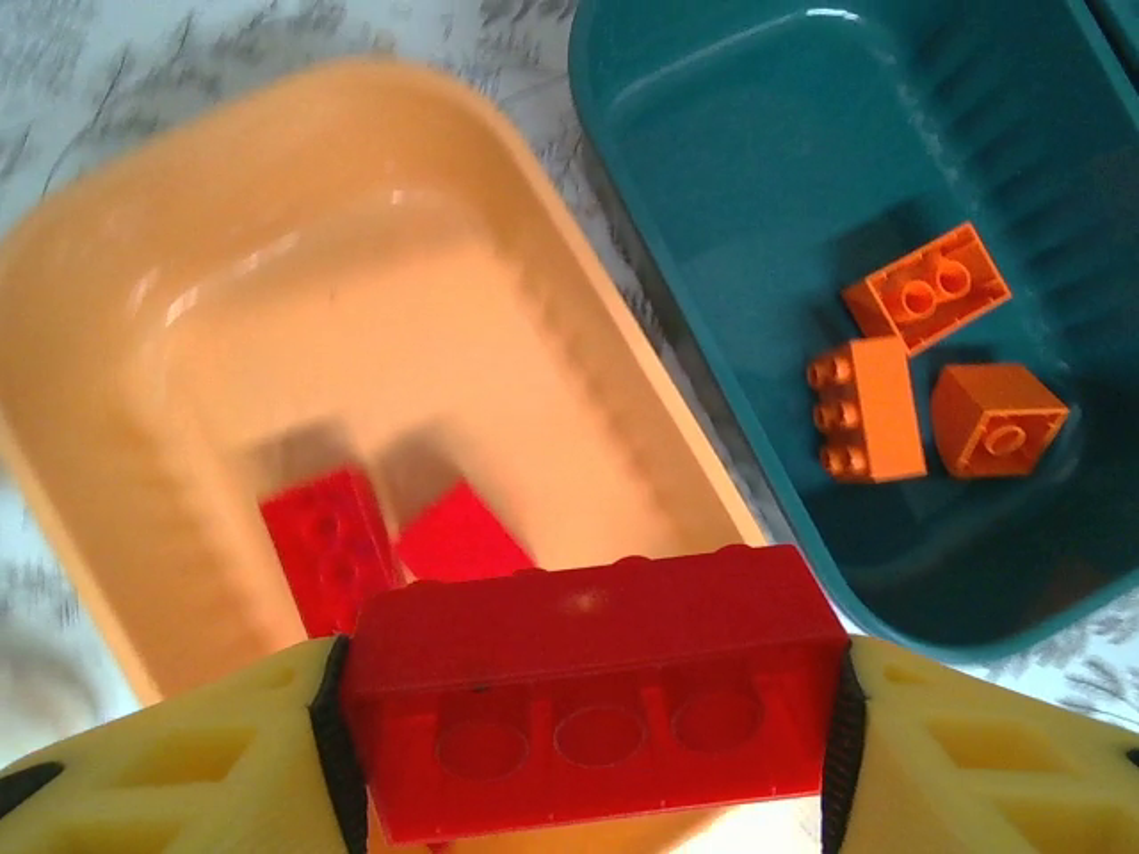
Question: How wide must the gripper open to fit around the long red brick in cm? Just the number.
Answer: 3.1

Question: Of the teal tub located at (748, 125) and the orange tub located at (107, 356), which lies nearer to the camera?
Answer: orange tub

Question: Check the length of the long red brick. [cm] Just the number.
Answer: 5.8

